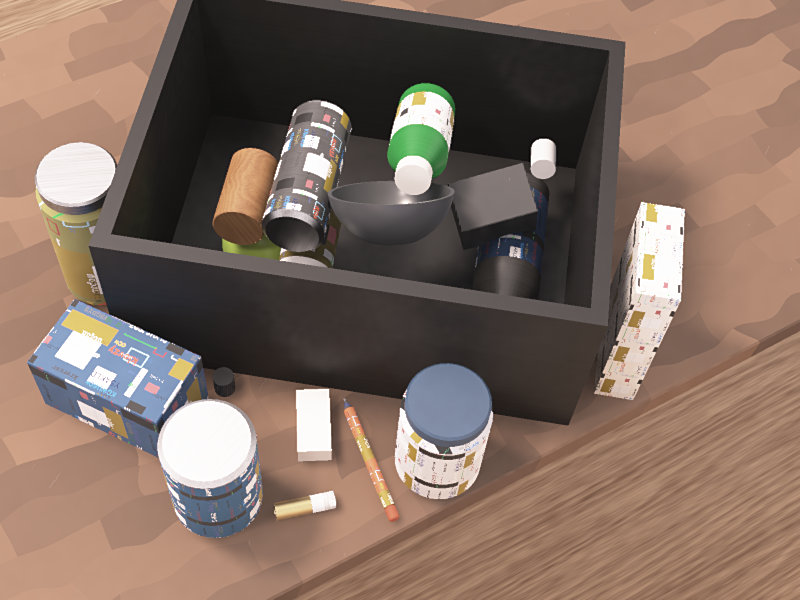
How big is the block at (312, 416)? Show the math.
Physical span ≈ 6.2 cm
Opposite edges: (312, 389), (314, 460)
Span in pixels = √((314 − 312)² + (460 − 389)²) = 71 px
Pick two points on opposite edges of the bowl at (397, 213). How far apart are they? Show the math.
Physical span ≈ 9.1 cm
Opposite edges: (334, 213), (447, 213)
Span in pixels = 447 − 334 = 113 px
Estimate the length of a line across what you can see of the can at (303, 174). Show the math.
Physical span ≈ 5.2 cm
Opposite edges: (277, 168), (337, 183)
Span in pixels = √((337 − 277)² + (183 − 168)²) = 62 px
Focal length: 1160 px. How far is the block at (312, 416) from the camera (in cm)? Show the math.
Distance = focal length × physical span ÷ span in pixels = 1160 × 6.2 ÷ 71 = 101.3 cm
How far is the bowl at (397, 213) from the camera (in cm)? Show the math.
Distance = focal length × physical span ÷ span in pixels = 1160 × 9.1 ÷ 113 = 93.4 cm
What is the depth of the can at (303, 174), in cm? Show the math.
Distance = focal length × physical span ÷ span in pixels = 1160 × 5.2 ÷ 62 = 97.3 cm
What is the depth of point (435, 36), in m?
1.05
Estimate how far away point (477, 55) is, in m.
1.06
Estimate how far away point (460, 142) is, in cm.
116.3
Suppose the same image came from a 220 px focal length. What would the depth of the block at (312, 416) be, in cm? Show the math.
Distance = focal length × physical span ÷ span in pixels = 220 × 6.2 ÷ 71 = 19.2 cm
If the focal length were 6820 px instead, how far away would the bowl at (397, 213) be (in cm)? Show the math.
Distance = focal length × physical span ÷ span in pixels = 6820 × 9.1 ÷ 113 = 549.2 cm
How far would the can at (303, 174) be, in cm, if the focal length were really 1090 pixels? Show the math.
Distance = focal length × physical span ÷ span in pixels = 1090 × 5.2 ÷ 62 = 91.4 cm
